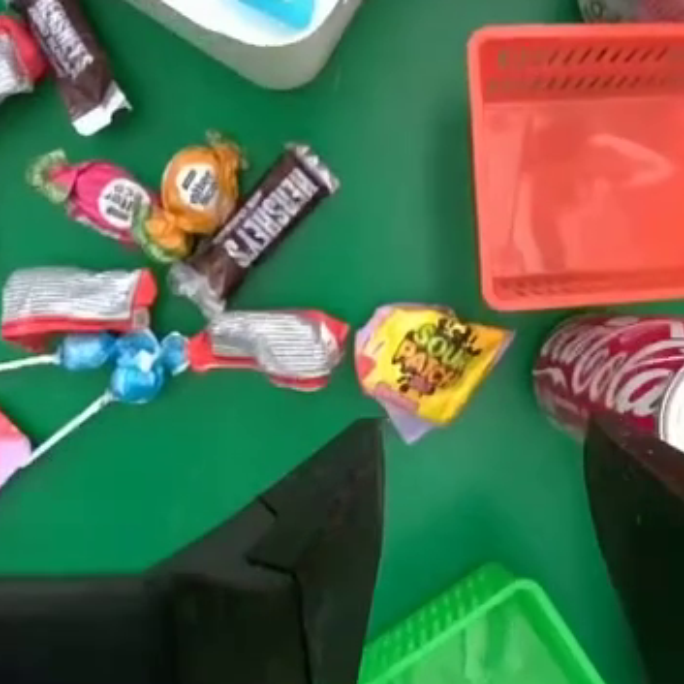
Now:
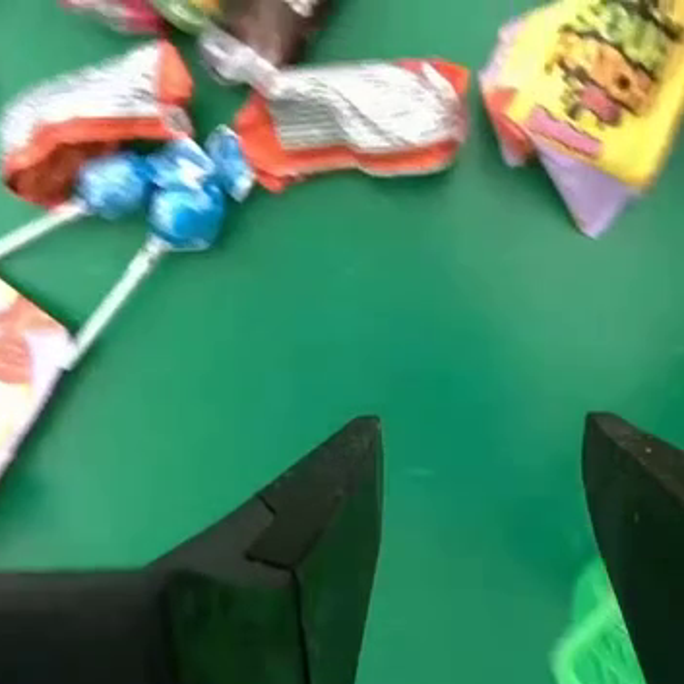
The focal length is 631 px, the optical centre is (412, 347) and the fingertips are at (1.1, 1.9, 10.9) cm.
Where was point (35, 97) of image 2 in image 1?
[36, 280]
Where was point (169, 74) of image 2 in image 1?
[141, 290]
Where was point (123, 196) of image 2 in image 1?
[91, 365]
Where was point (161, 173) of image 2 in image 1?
[123, 356]
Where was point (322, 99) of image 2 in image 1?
[247, 337]
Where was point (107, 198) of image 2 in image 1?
[79, 365]
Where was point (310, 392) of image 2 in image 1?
[200, 512]
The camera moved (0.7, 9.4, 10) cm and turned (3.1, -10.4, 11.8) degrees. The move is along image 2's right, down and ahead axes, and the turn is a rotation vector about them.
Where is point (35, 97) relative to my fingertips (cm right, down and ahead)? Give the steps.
Same point in image 1: (36, 280)
Lens distortion: small
Without the rotation = (36, 280) rotated by (-3.1, 10.4, -11.8) degrees = (175, 379)
Parallax in y = 379 - 97 = 282 px
Pixels from centre = 379 - 347 = 32 px
Depth = (focal length * move down - pixels from centre * move ahead) / parallax = (631 * 9.4 - 32 * 10) / 282 = (5931.4 - 320) / 282 = 5611.4 / 282 = 19.9 cm
Right of the camera: about -12.0 cm
Down from the camera: about -8.0 cm
From the fingertips = (right, down, depth) - fingertips = (-12.0, -8.0, 19.9) - (1.1, 1.9, 10.9) = (-13.1, -9.9, 9.0) cm
If I closed now, would that point be between the fingertips? no
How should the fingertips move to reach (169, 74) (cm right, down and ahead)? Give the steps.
Same point in image 1: (141, 290)
Lens distortion: small
Without the rotation = (141, 290) rotated by (-3.1, 10.4, -11.8) degrees = (266, 368)
Parallax in y = 368 - 74 = 294 px
Pixels from centre = 368 - 347 = 21 px
Depth = (focal length * move down - pixels from centre * move ahead) / parallax = (631 * 9.4 - 21 * 10) / 294 = (5931.4 - 210) / 294 = 5721.4 / 294 = 19.5 cm
Right of the camera = (x - centre x) * depth / focal length = (169 - 412) * 19.5 / 631 = -7.5 cm
Down from the camera = (y - centre y) * depth / focal length = (74 - 347) * 19.5 / 631 = -8.4 cm
From the fingertips = (right, down, depth) - fingertips = (-7.5, -8.4, 19.5) - (1.1, 1.9, 10.9) = (-8.6, -10.3, 8.6) cm
If I closed now, would that point be between the fingertips? no
